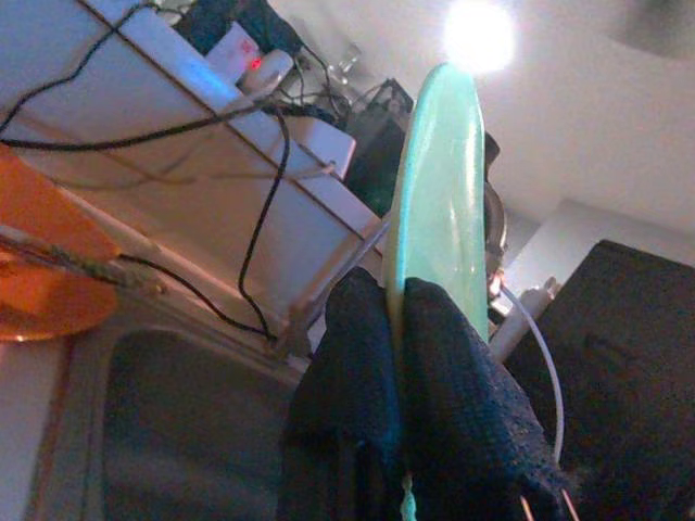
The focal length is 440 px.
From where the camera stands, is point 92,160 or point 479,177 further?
point 92,160

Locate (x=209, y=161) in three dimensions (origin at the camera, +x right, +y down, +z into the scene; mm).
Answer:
(-160, -124, 504)

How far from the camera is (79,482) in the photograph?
0.223m

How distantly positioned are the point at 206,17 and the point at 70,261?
1.200 ft

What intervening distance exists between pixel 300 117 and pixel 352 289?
0.466 meters

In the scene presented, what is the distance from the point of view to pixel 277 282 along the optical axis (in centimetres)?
59.7

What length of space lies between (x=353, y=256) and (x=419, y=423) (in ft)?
1.735

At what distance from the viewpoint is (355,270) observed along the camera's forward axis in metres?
0.090

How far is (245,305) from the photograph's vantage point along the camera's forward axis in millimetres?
587

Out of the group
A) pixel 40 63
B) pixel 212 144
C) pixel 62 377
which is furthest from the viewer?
pixel 212 144

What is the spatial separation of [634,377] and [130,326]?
0.560 meters

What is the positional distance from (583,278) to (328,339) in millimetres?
665

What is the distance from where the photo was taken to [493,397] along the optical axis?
0.061 m

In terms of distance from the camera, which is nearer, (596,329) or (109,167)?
(109,167)

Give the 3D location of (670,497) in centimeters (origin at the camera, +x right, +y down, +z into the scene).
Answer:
(31.8, 22.4, 42.7)

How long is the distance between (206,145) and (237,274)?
6.59 inches

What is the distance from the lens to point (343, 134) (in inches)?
20.71

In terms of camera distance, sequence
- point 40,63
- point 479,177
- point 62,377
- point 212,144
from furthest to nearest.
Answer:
point 212,144 → point 40,63 → point 62,377 → point 479,177

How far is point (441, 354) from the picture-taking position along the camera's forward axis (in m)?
0.069

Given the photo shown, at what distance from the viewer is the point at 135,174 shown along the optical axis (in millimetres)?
480

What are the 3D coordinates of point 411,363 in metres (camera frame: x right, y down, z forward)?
(0.011, 0.016, 0.073)

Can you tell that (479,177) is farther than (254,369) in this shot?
No

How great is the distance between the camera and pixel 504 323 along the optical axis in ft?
2.084
